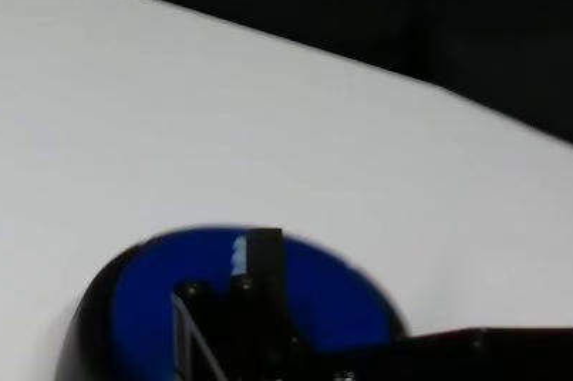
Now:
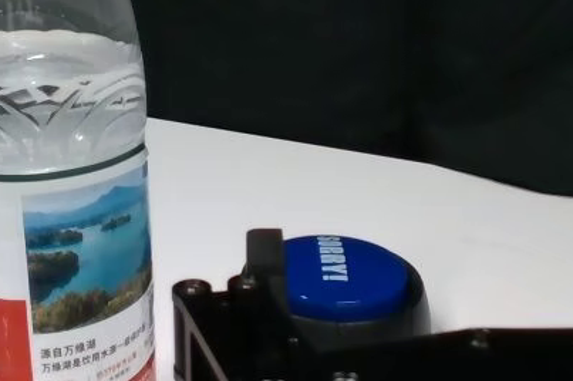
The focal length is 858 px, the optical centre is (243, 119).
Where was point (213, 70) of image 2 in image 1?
out of view
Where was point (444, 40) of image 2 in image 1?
out of view
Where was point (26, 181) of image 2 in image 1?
out of view
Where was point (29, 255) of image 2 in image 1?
out of view
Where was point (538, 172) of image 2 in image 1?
out of view
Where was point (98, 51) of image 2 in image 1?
out of view
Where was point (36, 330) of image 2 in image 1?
out of view
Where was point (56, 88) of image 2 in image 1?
out of view
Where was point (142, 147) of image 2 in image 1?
out of view
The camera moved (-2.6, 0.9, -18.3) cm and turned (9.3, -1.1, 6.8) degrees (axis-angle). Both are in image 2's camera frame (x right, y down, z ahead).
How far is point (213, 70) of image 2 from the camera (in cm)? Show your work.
In image 1: out of view, so can't triangulate
Depth by eye ≈ 63.6 cm
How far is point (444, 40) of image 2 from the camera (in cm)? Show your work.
In image 1: out of view, so can't triangulate
Depth by eye ≈ 56.2 cm
